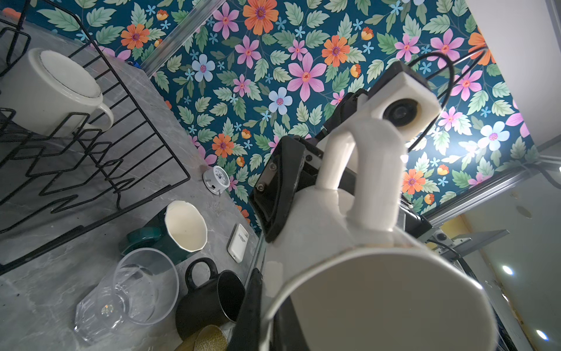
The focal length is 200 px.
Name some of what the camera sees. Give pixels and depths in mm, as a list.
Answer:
- plain white mug (51,91): 242 mm

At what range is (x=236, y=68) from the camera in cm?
70.5

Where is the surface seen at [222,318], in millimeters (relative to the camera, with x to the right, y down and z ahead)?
(-71, 203, 302)

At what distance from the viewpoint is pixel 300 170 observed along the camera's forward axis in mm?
145

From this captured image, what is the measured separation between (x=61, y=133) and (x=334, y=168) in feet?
1.247

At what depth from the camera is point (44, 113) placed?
253mm

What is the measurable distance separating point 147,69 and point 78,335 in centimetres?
76.3

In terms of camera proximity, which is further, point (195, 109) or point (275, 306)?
point (195, 109)

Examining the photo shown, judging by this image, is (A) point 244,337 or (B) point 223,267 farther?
(B) point 223,267

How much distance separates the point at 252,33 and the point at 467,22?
0.662 metres

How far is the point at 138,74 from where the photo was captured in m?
0.644

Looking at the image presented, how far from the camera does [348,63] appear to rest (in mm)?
655

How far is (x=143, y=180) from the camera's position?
16.85 inches

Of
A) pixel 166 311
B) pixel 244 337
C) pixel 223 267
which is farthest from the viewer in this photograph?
pixel 223 267

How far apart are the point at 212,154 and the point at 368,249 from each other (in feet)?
2.559

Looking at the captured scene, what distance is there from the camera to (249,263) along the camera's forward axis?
0.613 m

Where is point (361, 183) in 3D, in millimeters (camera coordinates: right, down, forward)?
(33, 2, 71)

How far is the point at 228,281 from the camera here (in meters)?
0.367
